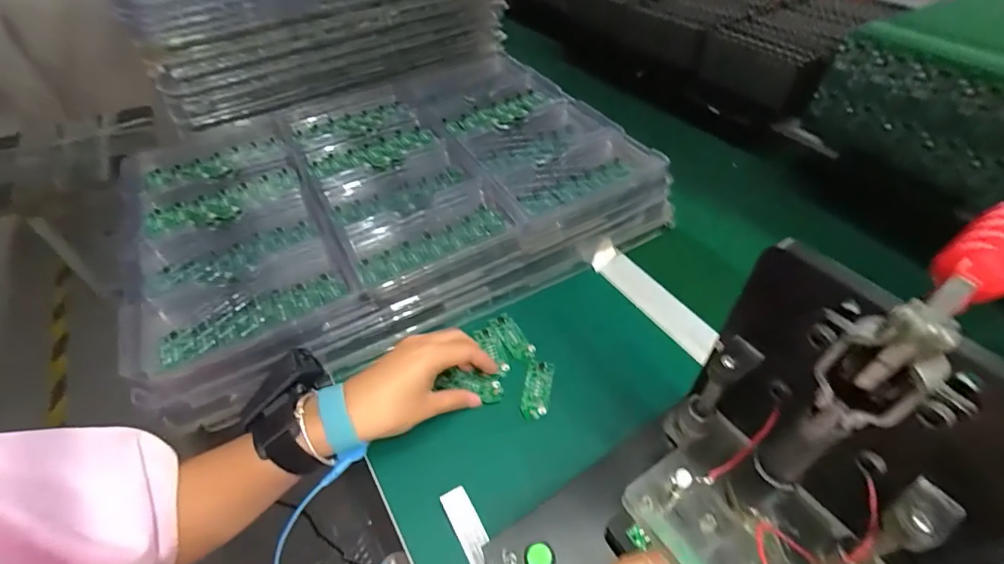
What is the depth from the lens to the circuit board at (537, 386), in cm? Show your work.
Opposite edges: (542, 361), (531, 419)
Real span parallel to the image plane ≈ 5.3 cm
Apparent span = √((542 - 531)² + (419 - 361)²) = 59 px
Focal length ≈ 470 px
Depth = focal length × real span / apparent span = 470 × 5.3 / 59 = 42.2 cm
